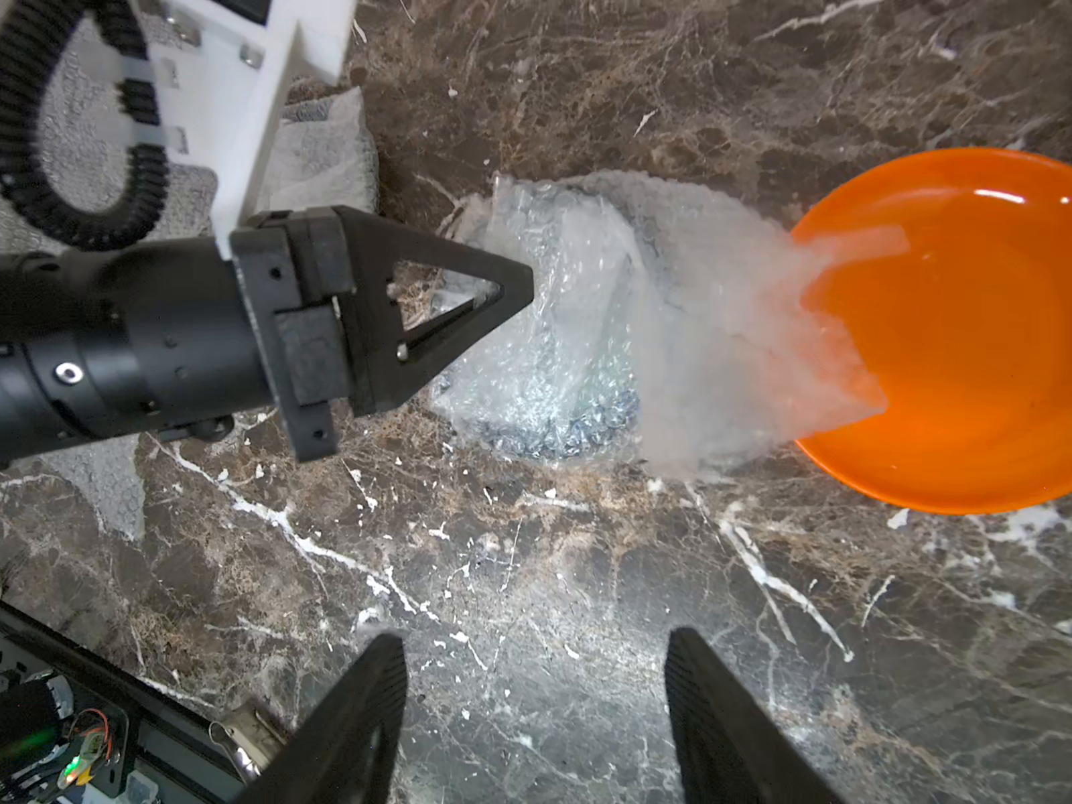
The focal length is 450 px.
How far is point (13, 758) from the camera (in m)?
0.36
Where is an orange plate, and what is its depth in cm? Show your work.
Location: (1016, 327)
Edge pixels: (983, 149), (992, 512)
Span in the image = √((992 − 983)² + (512 − 149)²) = 363 px
Actual span ≈ 14.9 cm
Depth = focal length × actual span / span in the image = 450 × 14.9 / 363 = 18.5 cm
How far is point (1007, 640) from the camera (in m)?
0.20
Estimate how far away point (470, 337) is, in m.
0.18
